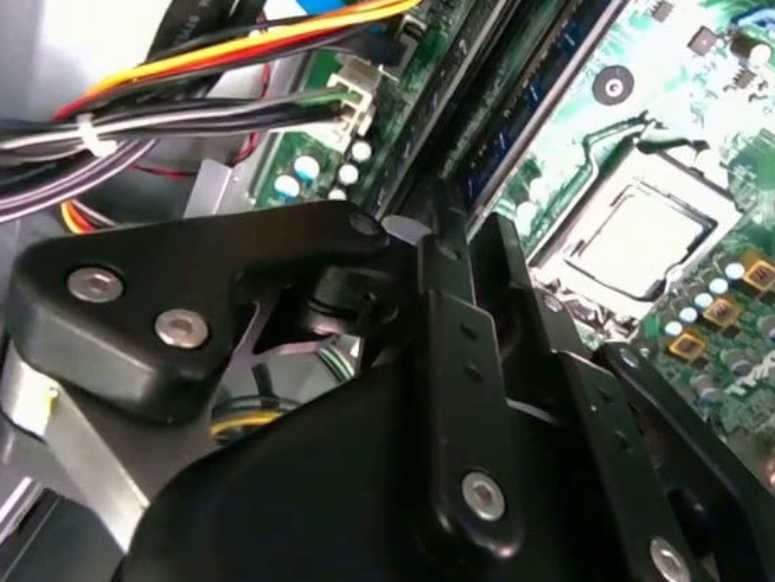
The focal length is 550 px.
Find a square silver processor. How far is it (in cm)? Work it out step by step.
Position in the image: (653, 217)
Edge pixels: (577, 295), (696, 172)
Apparent span = √((696 - 577)² + (295 - 172)²) = 171 px
Physical span ≈ 5.6 cm
Distance = focal length × physical span / apparent span = 550 × 5.6 / 171 = 18.0 cm
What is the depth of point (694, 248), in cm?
18.4
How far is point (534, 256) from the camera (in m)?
0.191
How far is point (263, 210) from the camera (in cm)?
10.1
